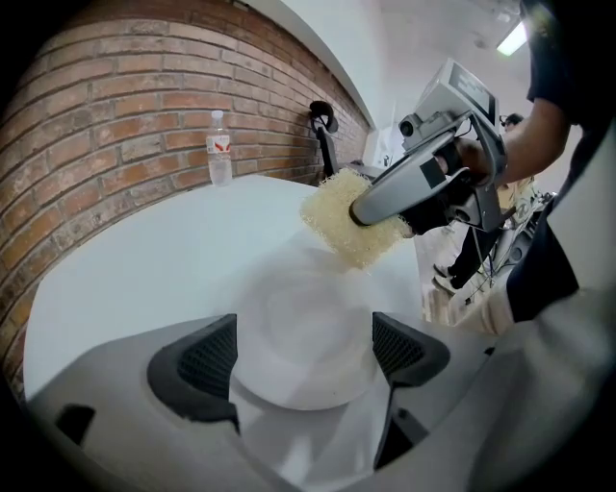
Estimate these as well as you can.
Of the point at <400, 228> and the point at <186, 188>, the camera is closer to the point at <400, 228>.
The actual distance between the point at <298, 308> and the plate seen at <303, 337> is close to 0.027 m.
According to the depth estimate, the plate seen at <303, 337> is 0.105 m from the camera.
